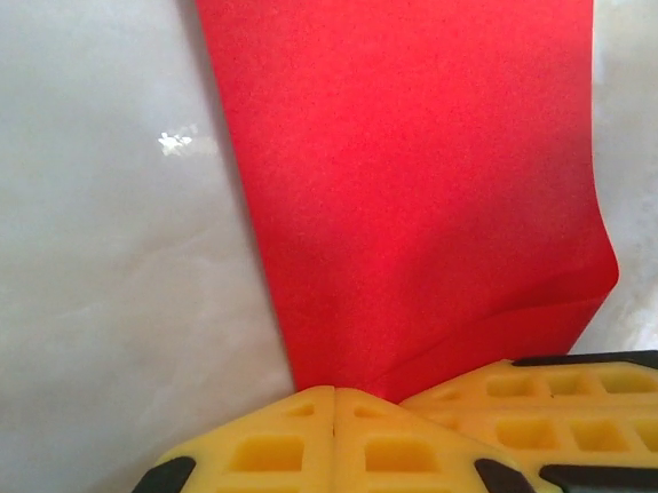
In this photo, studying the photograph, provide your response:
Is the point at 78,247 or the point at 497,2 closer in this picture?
the point at 78,247

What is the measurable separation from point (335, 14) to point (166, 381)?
0.067 m

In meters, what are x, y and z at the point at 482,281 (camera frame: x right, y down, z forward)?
(0.036, 0.008, 0.106)

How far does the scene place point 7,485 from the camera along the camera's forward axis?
67mm

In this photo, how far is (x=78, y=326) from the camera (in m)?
0.066

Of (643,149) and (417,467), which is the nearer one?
(417,467)

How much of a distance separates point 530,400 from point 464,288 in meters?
0.028

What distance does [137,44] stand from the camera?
61 mm

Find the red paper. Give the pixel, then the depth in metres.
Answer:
(419,174), 0.090 metres

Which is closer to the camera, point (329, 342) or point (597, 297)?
point (329, 342)

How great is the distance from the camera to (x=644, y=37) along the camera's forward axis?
0.118 metres

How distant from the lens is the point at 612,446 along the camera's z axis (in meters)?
0.071

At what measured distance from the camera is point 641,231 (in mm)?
144

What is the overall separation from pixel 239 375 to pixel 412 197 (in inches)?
1.88

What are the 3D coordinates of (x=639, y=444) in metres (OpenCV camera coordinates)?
(0.048, 0.031, 0.069)

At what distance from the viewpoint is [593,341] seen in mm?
146

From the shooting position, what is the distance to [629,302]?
0.152 meters

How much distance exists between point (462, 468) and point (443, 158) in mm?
58
